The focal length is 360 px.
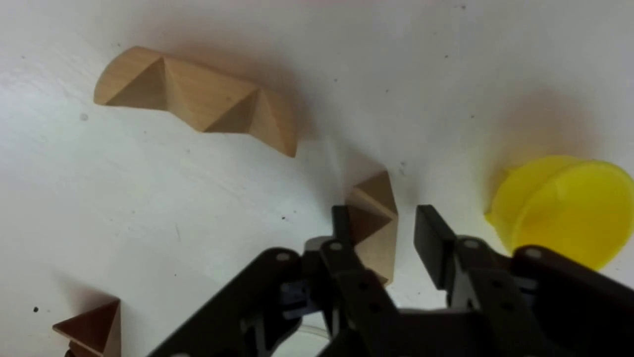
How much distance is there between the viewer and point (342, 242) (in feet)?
0.42

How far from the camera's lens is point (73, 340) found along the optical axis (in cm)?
16.2

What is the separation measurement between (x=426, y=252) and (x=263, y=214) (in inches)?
2.94

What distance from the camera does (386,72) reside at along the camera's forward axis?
0.15 meters

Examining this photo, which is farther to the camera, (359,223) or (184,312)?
(184,312)

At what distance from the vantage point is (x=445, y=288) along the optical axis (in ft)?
0.45

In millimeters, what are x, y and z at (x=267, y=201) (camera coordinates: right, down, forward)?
(-24, 9, 168)

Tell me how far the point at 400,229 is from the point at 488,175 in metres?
0.05

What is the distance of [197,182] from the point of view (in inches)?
6.39

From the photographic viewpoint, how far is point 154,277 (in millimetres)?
176

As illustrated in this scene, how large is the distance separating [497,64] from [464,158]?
0.04 m

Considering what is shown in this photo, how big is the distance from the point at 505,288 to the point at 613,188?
0.10 m

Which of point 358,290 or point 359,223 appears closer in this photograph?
point 358,290

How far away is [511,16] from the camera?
0.15 metres

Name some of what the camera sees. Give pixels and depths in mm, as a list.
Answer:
- yellow bowl (570, 208): 177 mm

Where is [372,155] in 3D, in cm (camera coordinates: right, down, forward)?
(2.4, -1.2, 16.6)

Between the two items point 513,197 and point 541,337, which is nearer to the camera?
point 541,337

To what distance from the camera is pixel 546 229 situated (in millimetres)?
179
